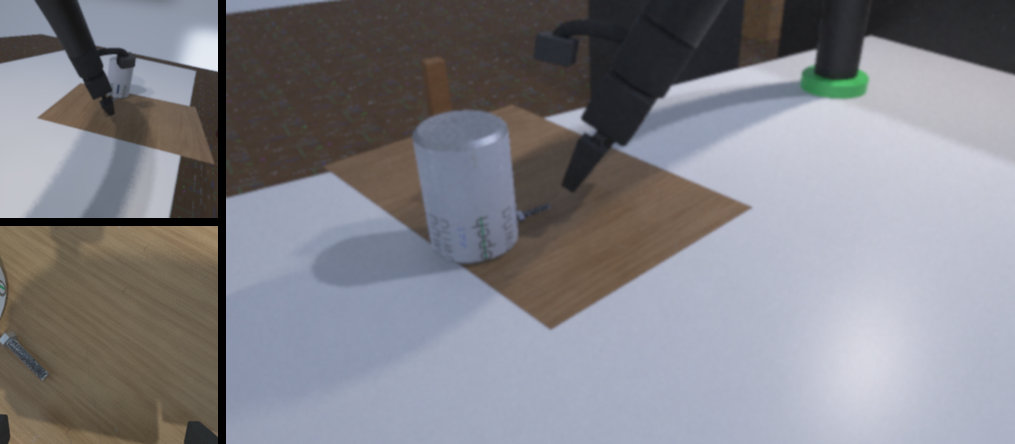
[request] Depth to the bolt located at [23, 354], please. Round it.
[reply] 13 cm.
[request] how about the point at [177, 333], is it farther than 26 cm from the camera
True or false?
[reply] False.
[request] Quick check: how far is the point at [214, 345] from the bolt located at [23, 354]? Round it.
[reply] 10 cm.
